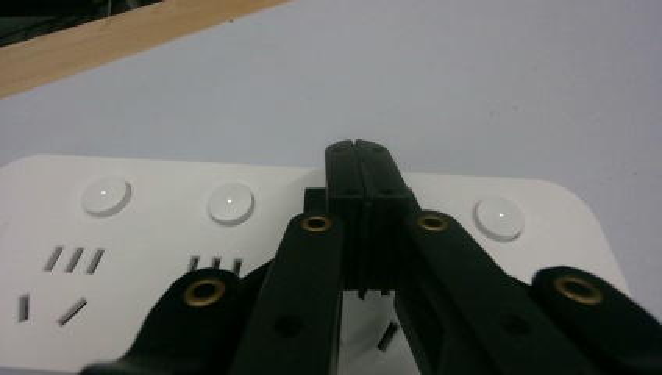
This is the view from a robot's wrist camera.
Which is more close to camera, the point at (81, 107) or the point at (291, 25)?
The point at (81, 107) is the nearer one.
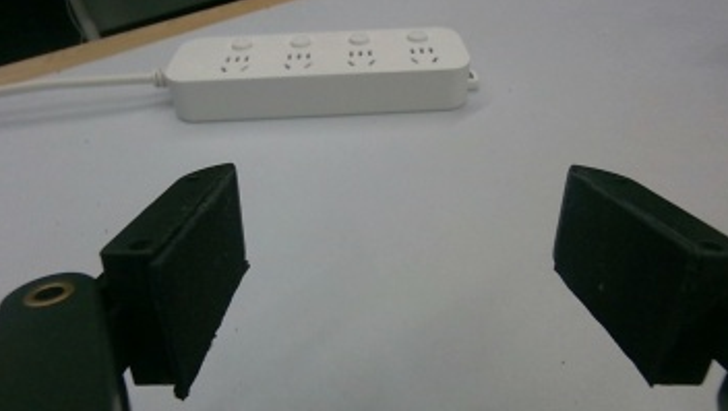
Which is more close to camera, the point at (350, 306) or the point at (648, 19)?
The point at (350, 306) is the nearer one.
